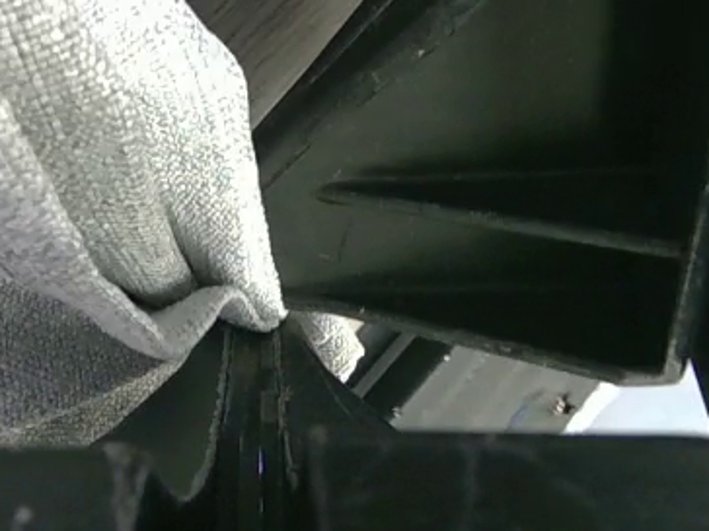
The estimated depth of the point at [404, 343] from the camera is 24 cm.
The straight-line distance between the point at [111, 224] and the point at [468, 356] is 16 cm.
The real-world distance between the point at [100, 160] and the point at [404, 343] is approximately 15 cm.
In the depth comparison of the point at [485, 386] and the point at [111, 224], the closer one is the point at [111, 224].
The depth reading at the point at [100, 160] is 10 cm.
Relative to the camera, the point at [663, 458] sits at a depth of 4 cm.
